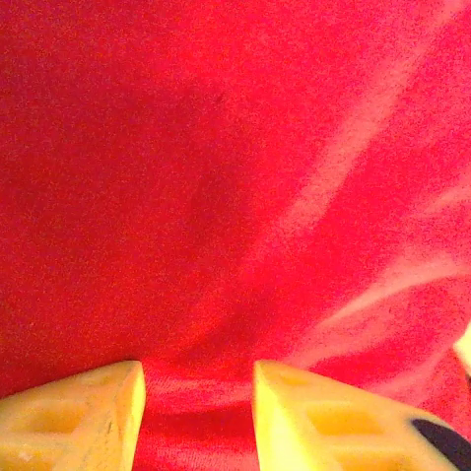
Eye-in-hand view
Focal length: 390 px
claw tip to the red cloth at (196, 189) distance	43 mm
